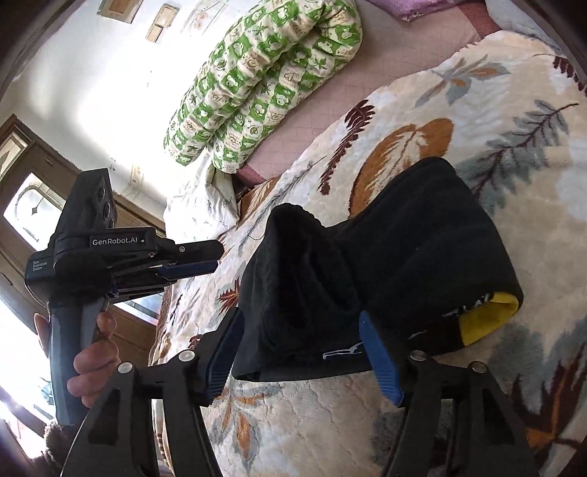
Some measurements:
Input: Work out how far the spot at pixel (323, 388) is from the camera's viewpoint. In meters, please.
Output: About 0.150 meters.
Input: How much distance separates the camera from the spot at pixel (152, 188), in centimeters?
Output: The spot at pixel (152, 188) sits about 109.2 centimeters away.
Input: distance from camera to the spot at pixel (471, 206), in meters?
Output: 0.102 meters or so.
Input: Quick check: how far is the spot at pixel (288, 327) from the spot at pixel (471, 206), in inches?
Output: Roughly 5.3 inches.
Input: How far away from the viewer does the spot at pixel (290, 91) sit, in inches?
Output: About 12.5 inches from the camera.
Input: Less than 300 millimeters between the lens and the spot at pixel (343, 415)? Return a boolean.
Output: true
